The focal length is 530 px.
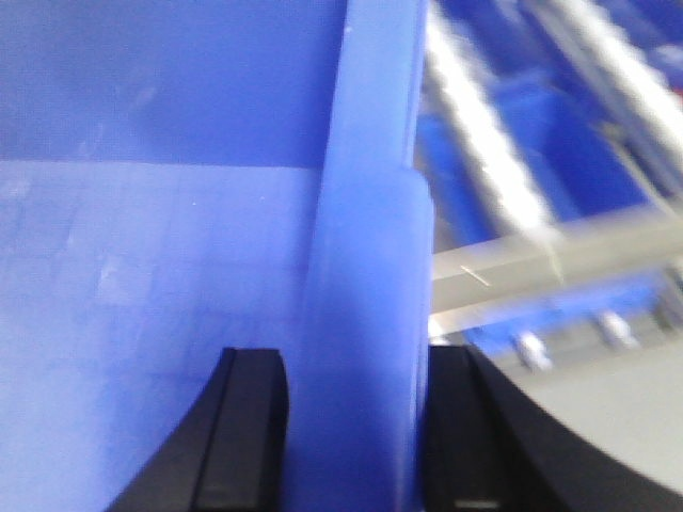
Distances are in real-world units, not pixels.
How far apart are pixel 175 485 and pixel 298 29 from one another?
0.200 metres

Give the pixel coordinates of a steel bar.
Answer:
[534, 261]

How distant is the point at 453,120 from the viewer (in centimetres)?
50.4

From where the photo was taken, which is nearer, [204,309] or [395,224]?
[395,224]

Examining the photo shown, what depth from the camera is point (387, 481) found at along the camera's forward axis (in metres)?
0.088

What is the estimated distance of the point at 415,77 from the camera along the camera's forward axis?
13.0 centimetres

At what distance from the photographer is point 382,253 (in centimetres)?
10.9

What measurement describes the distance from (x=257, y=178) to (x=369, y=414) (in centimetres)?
23.4

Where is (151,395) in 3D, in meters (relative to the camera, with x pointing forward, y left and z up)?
(0.258, 0.093, -0.076)

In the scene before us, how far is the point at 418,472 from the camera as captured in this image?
91mm

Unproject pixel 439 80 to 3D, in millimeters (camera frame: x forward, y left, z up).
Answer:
(551, -102, 166)

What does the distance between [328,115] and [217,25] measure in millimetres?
73

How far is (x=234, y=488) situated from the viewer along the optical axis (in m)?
0.075

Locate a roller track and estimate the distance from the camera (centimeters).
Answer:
(480,138), 47.4 centimeters

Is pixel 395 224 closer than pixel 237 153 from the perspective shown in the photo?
Yes

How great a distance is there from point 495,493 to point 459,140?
43.7 centimetres

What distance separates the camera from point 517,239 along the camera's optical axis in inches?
15.16

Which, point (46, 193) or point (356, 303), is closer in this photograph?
point (356, 303)

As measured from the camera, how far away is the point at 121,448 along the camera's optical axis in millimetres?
254
